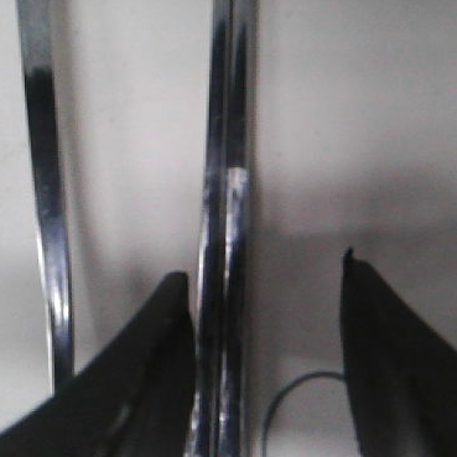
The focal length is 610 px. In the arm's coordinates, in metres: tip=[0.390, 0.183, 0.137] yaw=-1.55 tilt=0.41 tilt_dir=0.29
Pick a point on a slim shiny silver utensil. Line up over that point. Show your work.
Slim shiny silver utensil: at (217, 422)
Where the gripper would land: (281, 292)
Error right in the picture ≈ -0.016 m
Error up in the picture ≈ -0.029 m
Picture right, in the arm's axes = (cos(yaw), sin(yaw)) = (cos(-1.55), sin(-1.55)) = (0.021, -1.000)
Picture up, in the arm's axes = (-sin(yaw), cos(yaw)) = (1.000, 0.021)
Move = error right × picture right + error up × picture up = -0.016 × (0.021, -1.000) + (-0.029) × (1.000, 0.021) = (-0.029, 0.015) m
Goal = tip + move = (0.390, 0.183) + (-0.029, 0.015) = (0.361, 0.198) m
Length of the move = √((-0.029)² + 0.015²) = 0.033 m
Already lined up (within 0.02 m)? 0.033 ≥ 0.02, so no
